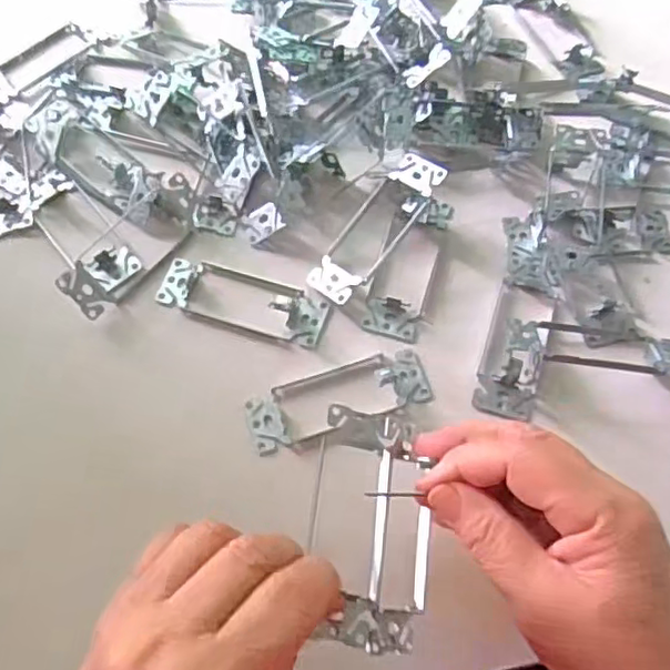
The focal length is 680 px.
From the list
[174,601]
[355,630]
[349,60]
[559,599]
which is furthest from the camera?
[349,60]

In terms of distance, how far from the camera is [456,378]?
400 mm

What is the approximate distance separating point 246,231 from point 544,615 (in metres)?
0.29

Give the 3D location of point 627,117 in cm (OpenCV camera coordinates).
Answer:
(20.3, -15.2, 47.3)

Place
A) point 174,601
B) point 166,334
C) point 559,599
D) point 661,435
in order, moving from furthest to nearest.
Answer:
point 166,334 > point 661,435 > point 559,599 > point 174,601

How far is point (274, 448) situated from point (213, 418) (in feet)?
0.14

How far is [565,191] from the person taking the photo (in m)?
0.45

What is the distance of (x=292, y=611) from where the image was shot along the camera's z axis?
232mm

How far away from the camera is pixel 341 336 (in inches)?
16.33

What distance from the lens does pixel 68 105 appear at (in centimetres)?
48.8

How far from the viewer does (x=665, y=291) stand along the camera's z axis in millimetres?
423

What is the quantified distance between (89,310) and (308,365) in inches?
5.50

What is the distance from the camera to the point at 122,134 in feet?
1.59

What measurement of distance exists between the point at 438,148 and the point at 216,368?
20.7cm

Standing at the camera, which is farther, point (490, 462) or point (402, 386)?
point (402, 386)

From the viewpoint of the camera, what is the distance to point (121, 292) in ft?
1.40

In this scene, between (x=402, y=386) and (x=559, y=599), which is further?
(x=402, y=386)

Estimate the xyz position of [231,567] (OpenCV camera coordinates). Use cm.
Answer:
(-3.7, 8.3, 24.2)

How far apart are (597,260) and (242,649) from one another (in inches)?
12.34

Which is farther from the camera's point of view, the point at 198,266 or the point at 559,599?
the point at 198,266

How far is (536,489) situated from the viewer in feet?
0.92

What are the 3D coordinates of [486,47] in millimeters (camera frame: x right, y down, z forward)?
(114, -216, 510)

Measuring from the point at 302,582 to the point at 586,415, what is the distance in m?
0.22
